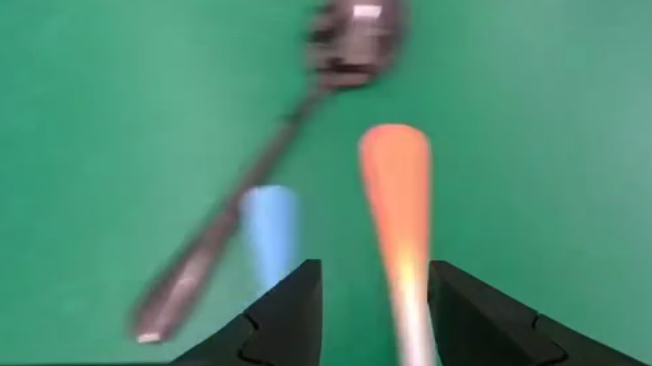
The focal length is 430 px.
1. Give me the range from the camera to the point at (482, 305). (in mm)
77 millimeters.
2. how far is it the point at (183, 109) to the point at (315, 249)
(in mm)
80 millimeters.
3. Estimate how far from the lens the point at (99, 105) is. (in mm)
177 millimeters.
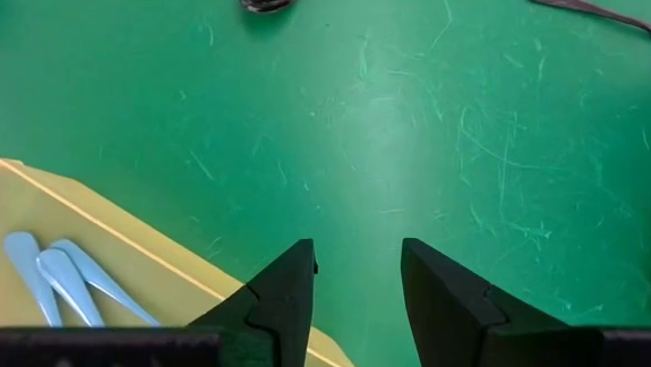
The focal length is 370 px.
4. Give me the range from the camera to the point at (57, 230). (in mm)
247 millimeters.
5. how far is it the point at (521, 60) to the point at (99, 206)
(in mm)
328 millimeters.
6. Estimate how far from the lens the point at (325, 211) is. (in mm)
270 millimeters.
